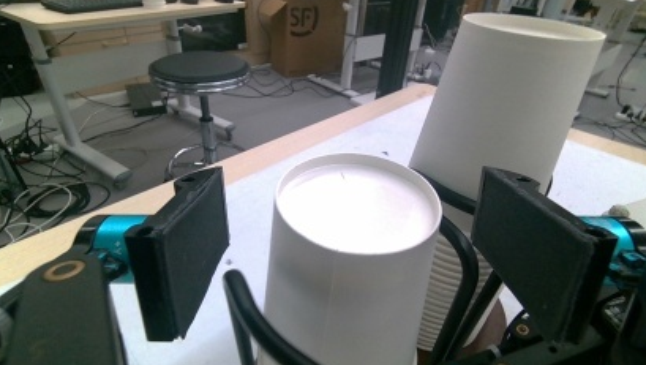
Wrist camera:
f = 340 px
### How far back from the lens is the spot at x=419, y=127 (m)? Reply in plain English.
The camera sees the spot at x=419, y=127 at a depth of 0.530 m.

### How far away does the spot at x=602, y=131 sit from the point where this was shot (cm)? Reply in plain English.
The estimated depth of the spot at x=602, y=131 from the camera is 217.1 cm.

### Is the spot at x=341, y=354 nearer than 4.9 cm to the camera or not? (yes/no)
no

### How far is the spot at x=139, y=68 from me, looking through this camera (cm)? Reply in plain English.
From the viewpoint of this photo, the spot at x=139, y=68 is 164.0 cm away.

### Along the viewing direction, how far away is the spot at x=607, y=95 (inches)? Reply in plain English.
From where the picture was taken, the spot at x=607, y=95 is about 107.7 in away.

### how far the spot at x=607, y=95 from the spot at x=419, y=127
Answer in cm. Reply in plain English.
Going straight from the spot at x=607, y=95 to the spot at x=419, y=127 covers 312.2 cm.

